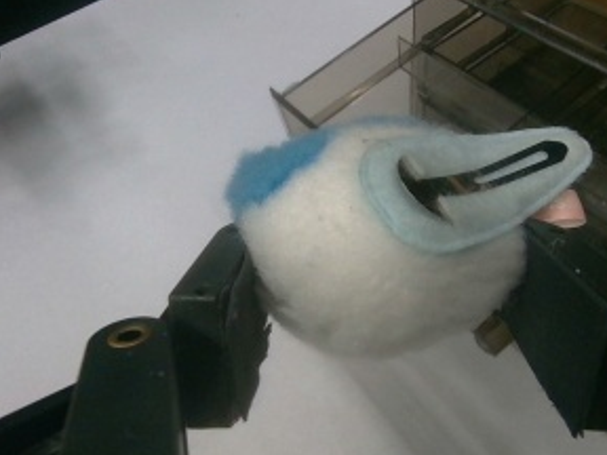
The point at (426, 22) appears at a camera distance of 0.210 metres.
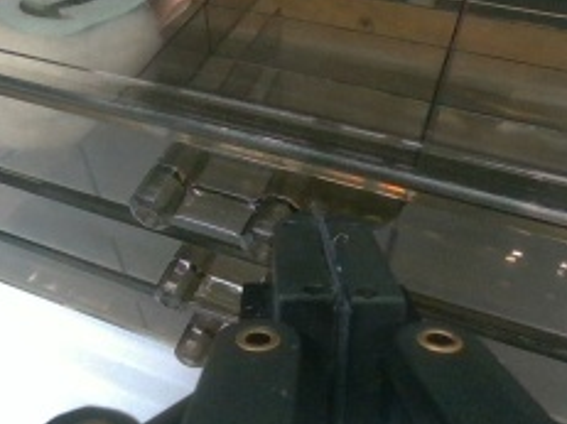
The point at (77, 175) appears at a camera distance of 0.132 metres.
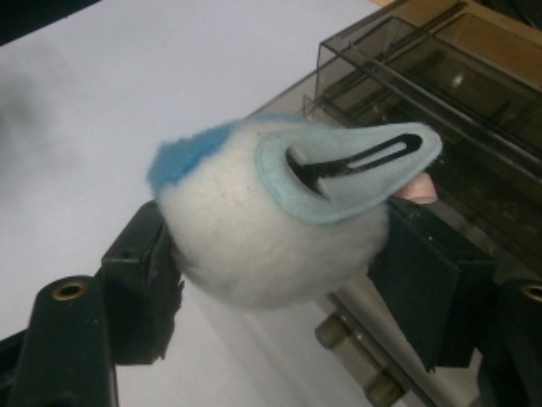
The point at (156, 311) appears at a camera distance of 0.073 metres.
